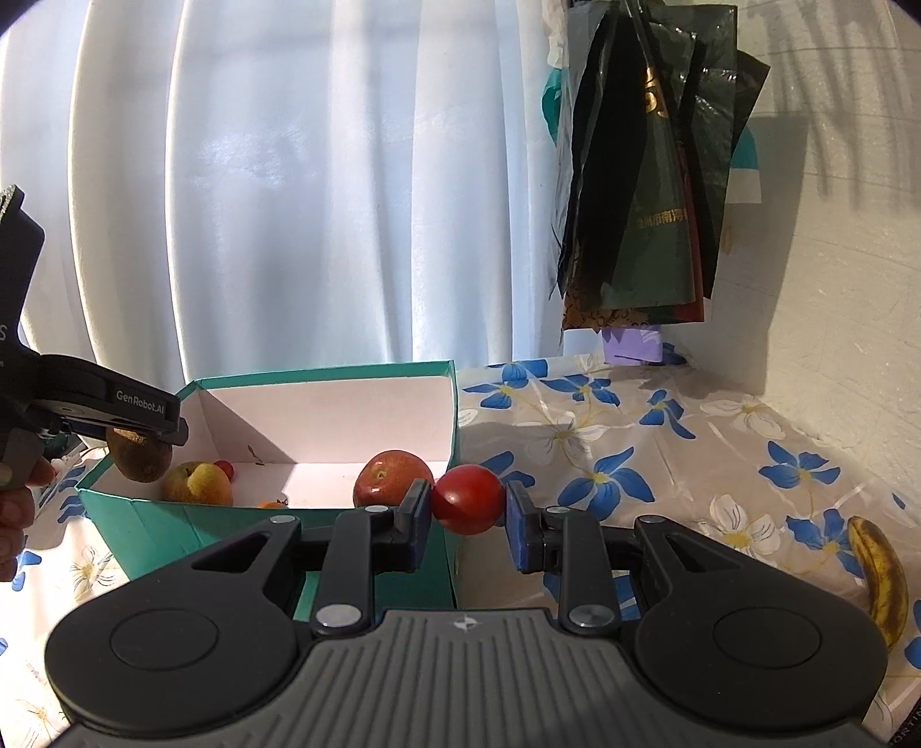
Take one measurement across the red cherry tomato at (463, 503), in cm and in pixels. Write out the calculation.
Real span ≈ 2.2 cm
Endpoints: (442, 525), (493, 474)
Apparent span = √((493 - 442)² + (525 - 474)²) = 72 px
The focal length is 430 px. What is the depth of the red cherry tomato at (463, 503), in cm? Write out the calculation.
Distance = focal length × real span / apparent span = 430 × 2.2 / 72 = 13.1 cm
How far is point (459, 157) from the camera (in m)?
0.508
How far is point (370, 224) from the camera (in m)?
0.527
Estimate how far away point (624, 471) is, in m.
0.362
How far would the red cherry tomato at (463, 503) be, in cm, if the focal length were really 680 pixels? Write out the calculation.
Distance = focal length × real span / apparent span = 680 × 2.2 / 72 = 20.8 cm
